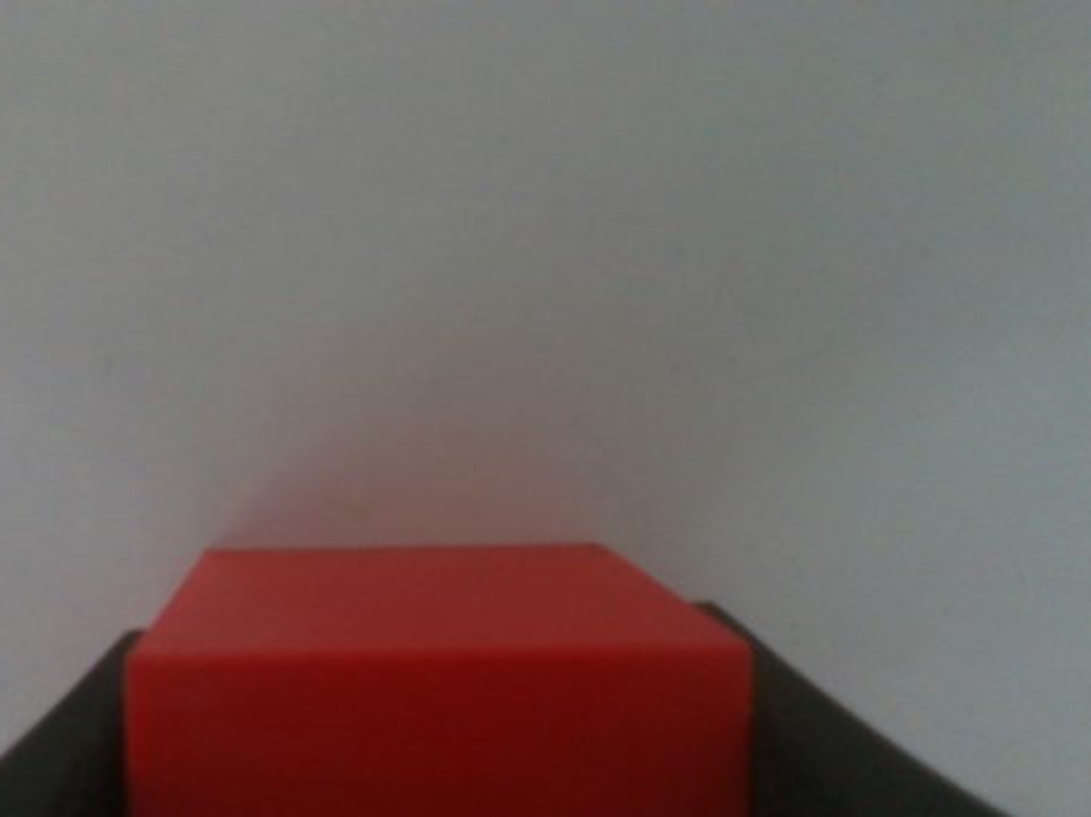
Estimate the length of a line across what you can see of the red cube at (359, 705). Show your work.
Actual size ~ 5.5 cm
Endpoints: (126, 705), (750, 705)
Size in the image = 750 - 126 = 624 px
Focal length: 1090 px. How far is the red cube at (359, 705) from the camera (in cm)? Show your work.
Distance = focal length * actual size / size in the image = 1090 * 5.5 / 624 = 9.6 cm
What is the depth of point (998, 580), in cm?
15.9
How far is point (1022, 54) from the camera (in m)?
0.15
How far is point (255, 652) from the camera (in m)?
0.10
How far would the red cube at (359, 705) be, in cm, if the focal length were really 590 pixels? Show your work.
Distance = focal length * actual size / size in the image = 590 * 5.5 / 624 = 5.2 cm
